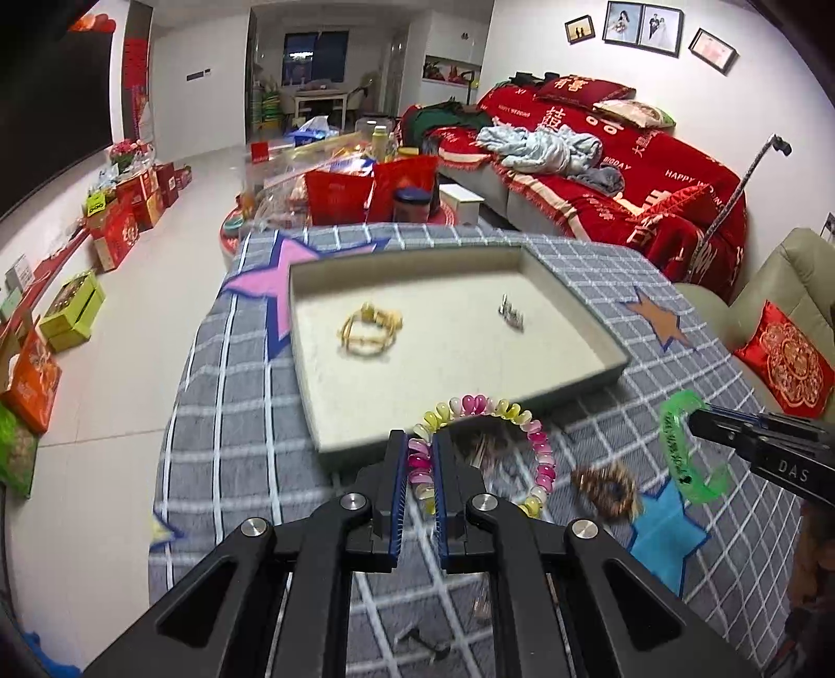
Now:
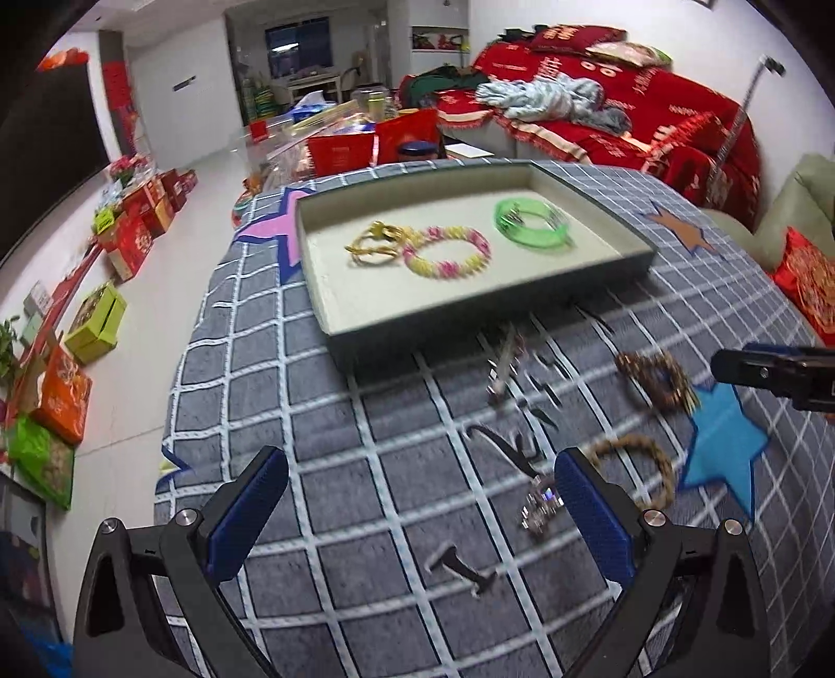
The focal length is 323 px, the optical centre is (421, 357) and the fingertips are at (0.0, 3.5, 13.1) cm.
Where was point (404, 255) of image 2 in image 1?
[392, 348]
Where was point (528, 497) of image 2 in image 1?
[481, 592]
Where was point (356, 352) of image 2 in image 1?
[341, 458]
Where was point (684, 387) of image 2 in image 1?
[630, 497]
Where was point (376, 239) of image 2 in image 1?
[366, 324]
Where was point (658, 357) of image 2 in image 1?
[611, 470]
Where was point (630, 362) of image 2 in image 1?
[584, 479]
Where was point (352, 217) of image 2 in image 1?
[344, 288]
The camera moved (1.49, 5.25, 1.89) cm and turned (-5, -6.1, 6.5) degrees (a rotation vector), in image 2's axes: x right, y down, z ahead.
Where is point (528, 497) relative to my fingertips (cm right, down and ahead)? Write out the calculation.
Same point in image 1: (481, 592)
Lens distortion: too large to triangulate
Depth ≈ 14.2 cm
Right of the camera ≈ 5.3 cm
Down from the camera ≈ 6.9 cm
From the fingertips = (right, down, depth) - fingertips = (5.3, 6.9, 14.2) - (0.0, 3.5, 13.1) = (5.3, 3.4, 1.1) cm
Between the fingers? no
